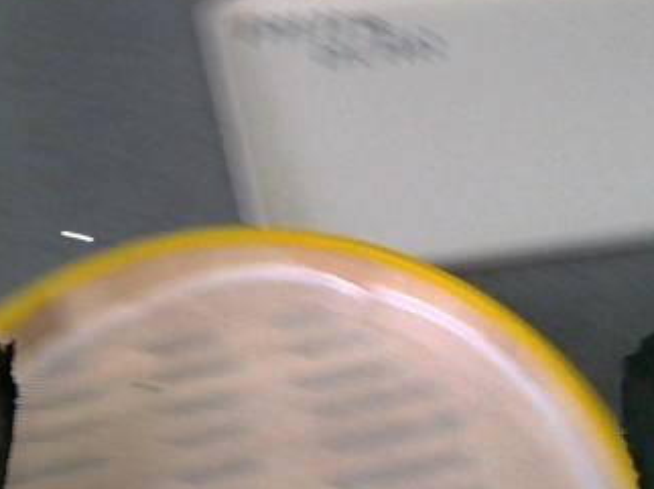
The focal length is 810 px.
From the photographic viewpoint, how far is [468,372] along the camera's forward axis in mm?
298

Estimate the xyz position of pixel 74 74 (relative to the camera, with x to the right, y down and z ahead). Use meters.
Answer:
(-0.171, -0.115, 0.529)

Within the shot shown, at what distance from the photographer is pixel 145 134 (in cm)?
46.2

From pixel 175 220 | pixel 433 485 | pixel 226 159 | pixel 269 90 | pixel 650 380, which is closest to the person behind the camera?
pixel 650 380

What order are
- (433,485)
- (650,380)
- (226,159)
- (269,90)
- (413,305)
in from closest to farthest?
1. (650,380)
2. (433,485)
3. (413,305)
4. (226,159)
5. (269,90)

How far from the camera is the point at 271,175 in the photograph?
1.403ft

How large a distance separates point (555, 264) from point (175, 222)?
183 mm

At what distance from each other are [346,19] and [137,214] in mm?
275

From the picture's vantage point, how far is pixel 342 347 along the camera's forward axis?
311mm

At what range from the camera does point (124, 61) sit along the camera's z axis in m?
0.543

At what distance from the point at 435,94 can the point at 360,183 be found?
0.394ft

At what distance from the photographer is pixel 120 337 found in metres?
0.296

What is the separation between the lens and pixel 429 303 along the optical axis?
0.996ft

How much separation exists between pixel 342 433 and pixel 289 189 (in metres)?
0.160

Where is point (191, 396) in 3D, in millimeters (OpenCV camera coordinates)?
(-50, 55, 295)

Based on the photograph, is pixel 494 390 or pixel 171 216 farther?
pixel 171 216

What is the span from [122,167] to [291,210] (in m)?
0.102

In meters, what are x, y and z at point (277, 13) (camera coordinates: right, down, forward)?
(-0.038, -0.176, 0.610)

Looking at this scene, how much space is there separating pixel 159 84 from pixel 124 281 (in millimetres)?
251

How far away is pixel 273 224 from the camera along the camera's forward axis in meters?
0.395

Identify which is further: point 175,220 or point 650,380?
point 175,220

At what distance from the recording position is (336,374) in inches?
12.10

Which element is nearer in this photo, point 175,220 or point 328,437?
point 328,437
